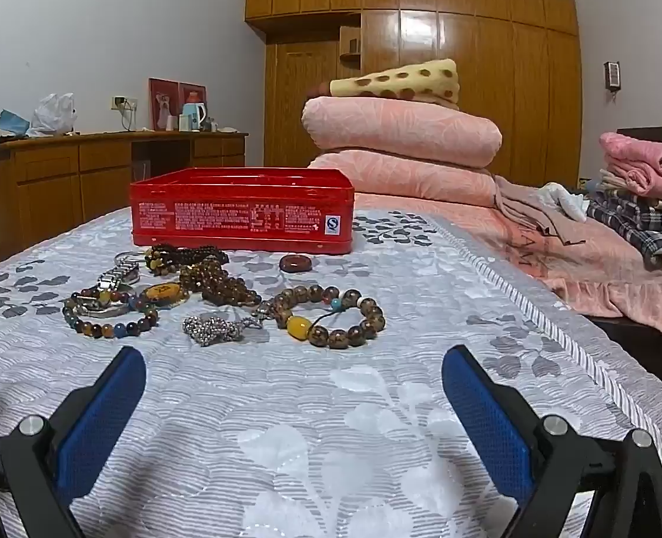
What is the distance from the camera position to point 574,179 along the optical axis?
2.94 m

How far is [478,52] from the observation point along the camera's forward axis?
2.81 metres

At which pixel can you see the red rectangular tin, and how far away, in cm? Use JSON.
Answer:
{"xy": [241, 217], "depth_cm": 35.8}

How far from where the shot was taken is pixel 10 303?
0.20m

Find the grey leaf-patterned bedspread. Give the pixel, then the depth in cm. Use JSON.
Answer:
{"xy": [293, 454], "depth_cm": 12.3}

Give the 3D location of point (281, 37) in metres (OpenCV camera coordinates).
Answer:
(-0.544, -2.794, 3.706)

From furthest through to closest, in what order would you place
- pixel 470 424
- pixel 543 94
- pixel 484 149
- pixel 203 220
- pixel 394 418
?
pixel 543 94 → pixel 484 149 → pixel 203 220 → pixel 394 418 → pixel 470 424

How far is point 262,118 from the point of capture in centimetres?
407.2

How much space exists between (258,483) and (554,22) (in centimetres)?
412.6

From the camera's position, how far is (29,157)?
112.2 centimetres

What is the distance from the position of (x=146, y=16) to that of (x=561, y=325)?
3.06 metres

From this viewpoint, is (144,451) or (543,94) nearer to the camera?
(144,451)

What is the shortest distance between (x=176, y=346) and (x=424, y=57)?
11.858 feet

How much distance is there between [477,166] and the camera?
1.06 meters

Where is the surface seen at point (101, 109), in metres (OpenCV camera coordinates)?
(-1.516, -1.061, 1.883)

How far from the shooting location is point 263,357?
192mm

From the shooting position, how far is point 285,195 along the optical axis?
352 mm

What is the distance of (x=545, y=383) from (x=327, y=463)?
0.422 feet

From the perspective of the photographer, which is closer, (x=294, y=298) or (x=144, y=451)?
(x=144, y=451)
